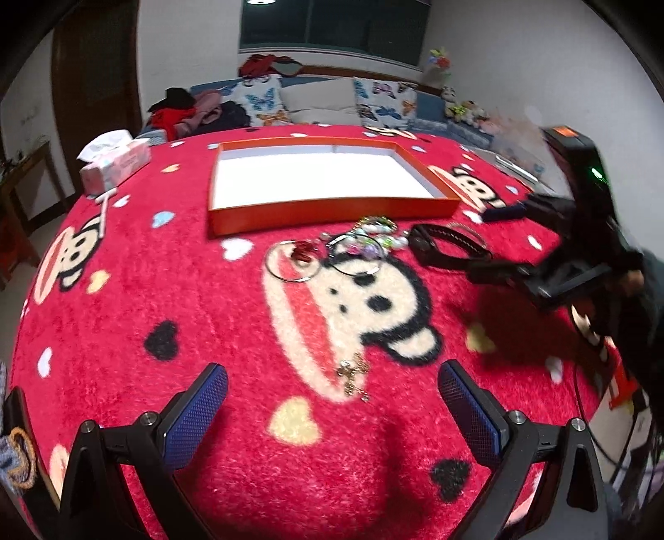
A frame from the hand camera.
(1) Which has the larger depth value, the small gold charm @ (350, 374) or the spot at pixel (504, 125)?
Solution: The spot at pixel (504, 125) sits farther back.
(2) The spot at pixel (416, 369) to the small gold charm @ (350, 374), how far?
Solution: 47 millimeters
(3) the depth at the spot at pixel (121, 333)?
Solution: It's roughly 150 millimeters from the lens.
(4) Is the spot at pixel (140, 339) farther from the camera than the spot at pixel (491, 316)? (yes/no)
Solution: no
